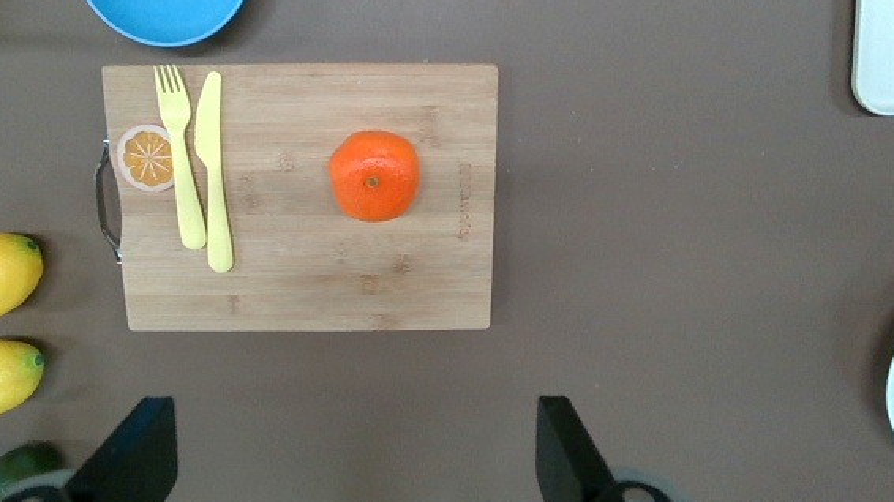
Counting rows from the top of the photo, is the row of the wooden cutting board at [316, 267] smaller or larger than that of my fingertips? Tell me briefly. The row number is smaller for the wooden cutting board at [316, 267].
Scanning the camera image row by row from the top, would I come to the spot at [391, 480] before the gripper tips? No.
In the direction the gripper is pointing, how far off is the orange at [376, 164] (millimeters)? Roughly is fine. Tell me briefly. Roughly 307 millimetres.
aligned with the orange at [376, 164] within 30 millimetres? No.
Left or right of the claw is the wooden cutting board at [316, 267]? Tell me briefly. Hmm, left.
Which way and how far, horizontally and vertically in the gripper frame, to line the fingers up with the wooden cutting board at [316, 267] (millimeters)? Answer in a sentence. It's 61 millimetres left and 49 millimetres down in the gripper's frame.
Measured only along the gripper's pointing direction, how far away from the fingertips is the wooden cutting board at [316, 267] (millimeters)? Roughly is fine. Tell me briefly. 374 millimetres.
